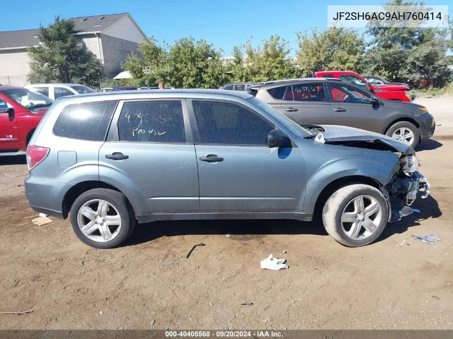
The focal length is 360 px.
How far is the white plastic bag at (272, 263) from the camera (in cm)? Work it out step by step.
Edge pixels: (259, 262), (288, 266)
True span ≈ 30.0 cm
Span in pixels = √((288 − 259)² + (266 − 262)²) = 29 px
Depth = focal length × true span / span in pixels = 360 × 30.0 / 29 = 372.4 cm
